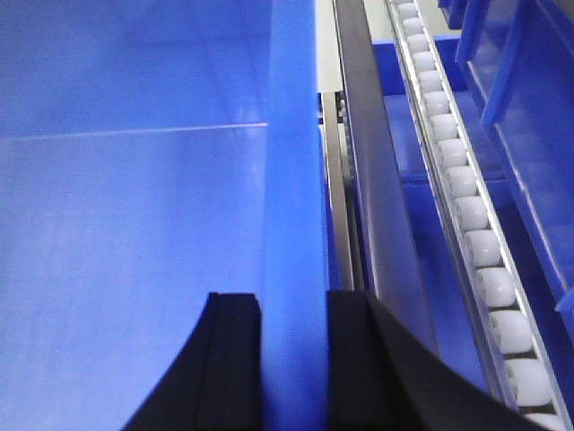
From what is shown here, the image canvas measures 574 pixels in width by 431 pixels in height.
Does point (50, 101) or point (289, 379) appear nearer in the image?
point (289, 379)

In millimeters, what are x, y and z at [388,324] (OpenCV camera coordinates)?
(22, 25, 93)

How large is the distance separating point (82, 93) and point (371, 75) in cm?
26.4

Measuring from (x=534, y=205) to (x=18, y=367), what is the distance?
0.385 meters

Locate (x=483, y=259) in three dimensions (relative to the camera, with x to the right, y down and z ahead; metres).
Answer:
(0.169, 0.048, 0.379)

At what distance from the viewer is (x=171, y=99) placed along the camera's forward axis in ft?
0.992

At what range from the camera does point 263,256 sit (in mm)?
116

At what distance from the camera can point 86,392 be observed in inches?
9.78

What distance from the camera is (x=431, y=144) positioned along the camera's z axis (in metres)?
0.476

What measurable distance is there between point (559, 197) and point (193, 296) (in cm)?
27.4

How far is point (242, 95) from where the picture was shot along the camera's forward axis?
0.995ft

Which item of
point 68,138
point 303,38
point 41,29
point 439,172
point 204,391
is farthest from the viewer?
point 439,172

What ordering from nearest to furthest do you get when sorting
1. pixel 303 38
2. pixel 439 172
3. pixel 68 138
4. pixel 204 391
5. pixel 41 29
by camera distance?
1. pixel 204 391
2. pixel 303 38
3. pixel 41 29
4. pixel 68 138
5. pixel 439 172

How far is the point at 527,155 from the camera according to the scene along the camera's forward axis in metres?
0.378

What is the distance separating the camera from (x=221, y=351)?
8.7 cm

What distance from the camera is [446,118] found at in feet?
1.619

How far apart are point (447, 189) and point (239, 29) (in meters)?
0.277

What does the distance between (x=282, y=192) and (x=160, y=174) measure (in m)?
0.183

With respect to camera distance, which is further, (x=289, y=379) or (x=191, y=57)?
(x=191, y=57)

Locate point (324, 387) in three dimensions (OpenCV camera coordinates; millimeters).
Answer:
(8, 36, 87)

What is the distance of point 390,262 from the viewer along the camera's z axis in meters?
0.321

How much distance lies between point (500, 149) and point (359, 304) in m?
0.376

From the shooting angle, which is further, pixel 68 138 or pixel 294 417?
pixel 68 138
